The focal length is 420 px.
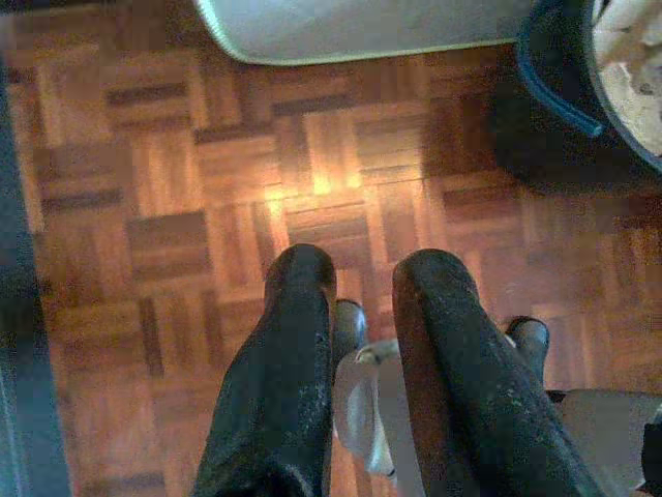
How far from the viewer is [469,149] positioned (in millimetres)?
649

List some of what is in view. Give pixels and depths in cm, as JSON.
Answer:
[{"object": "parquet floor", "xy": [186, 208], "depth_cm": 64.3}]

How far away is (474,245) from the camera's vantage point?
0.655 meters

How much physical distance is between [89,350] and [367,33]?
62.9 cm

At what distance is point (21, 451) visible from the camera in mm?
595

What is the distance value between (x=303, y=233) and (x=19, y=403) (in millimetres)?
474

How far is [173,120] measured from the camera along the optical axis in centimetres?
63.8

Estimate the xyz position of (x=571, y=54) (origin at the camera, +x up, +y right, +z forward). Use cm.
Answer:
(18.6, 22.7, 39.1)

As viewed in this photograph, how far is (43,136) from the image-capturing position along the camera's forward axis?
0.640m

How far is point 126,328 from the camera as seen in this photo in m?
0.649

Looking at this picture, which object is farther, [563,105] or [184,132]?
[184,132]

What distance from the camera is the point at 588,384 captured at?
669 mm

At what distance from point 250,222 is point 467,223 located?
336mm

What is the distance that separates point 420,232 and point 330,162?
0.580 ft

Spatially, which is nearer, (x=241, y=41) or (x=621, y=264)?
(x=241, y=41)

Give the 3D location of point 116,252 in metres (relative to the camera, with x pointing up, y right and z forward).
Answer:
(-0.002, -0.333, 0.645)

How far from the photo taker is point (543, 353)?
2.108 feet

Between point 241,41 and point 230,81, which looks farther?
point 230,81
